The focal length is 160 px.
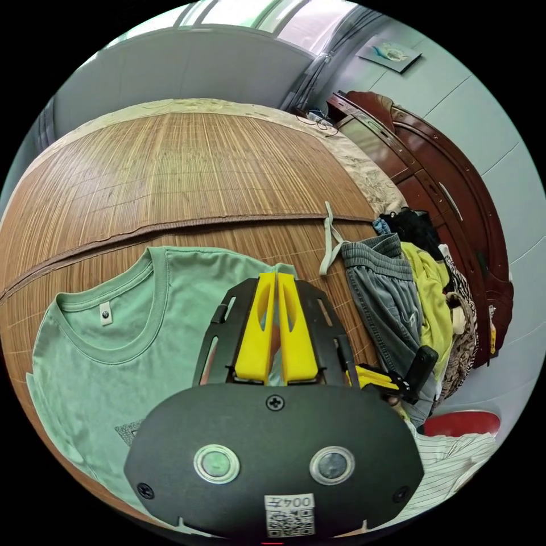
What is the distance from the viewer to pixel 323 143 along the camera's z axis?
29.78 inches

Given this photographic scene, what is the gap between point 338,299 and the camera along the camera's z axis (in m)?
0.347

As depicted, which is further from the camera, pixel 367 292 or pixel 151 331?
pixel 367 292

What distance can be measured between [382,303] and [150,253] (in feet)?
1.468

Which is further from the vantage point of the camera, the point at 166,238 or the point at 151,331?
the point at 166,238

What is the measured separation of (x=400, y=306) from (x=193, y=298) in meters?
0.433

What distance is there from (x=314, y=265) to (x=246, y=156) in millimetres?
381

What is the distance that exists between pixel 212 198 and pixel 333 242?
0.310 meters

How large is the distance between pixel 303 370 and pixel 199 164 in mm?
464

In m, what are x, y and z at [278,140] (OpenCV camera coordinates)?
(0.014, -0.579, 0.528)

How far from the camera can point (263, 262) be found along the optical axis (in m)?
0.299

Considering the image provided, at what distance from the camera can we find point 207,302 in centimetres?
23.7

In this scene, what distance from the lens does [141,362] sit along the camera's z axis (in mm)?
164

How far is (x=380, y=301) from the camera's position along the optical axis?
0.303m

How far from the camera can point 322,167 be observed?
0.566 m

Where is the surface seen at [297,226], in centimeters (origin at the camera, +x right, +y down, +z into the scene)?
(5.2, -12.1, 36.5)

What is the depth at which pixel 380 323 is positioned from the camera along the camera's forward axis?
307 millimetres

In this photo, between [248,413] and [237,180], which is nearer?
[248,413]

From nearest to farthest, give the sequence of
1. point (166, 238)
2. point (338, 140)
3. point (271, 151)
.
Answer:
point (166, 238) < point (271, 151) < point (338, 140)

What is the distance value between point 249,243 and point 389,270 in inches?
13.98

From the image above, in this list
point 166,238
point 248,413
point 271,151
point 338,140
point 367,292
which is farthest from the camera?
point 338,140

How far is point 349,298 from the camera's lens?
1.184ft

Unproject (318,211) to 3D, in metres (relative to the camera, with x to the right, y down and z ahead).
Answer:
(0.120, -0.181, 0.409)
